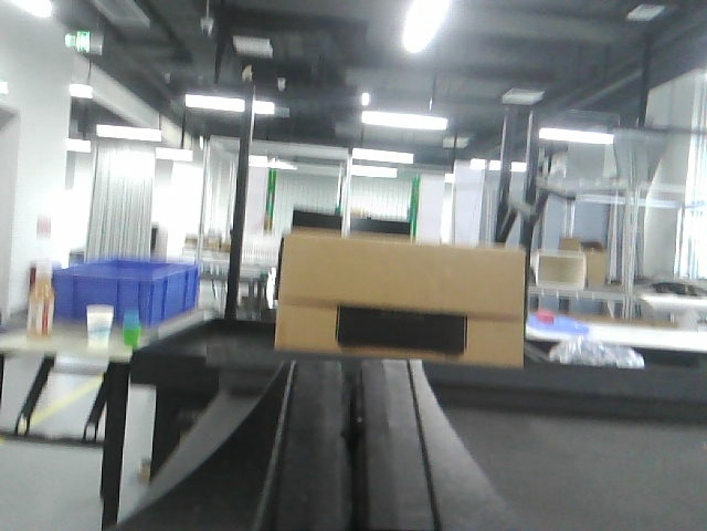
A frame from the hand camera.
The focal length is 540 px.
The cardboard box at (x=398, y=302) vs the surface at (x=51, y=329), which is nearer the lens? The cardboard box at (x=398, y=302).
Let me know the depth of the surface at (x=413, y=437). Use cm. 8.4 centimetres.
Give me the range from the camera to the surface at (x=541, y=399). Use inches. 38.5 inches.
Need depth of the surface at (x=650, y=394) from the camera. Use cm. 97.5 centimetres.
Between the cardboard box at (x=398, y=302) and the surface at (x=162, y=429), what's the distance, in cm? 73.9 centimetres.
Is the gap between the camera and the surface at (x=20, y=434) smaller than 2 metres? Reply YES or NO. YES.
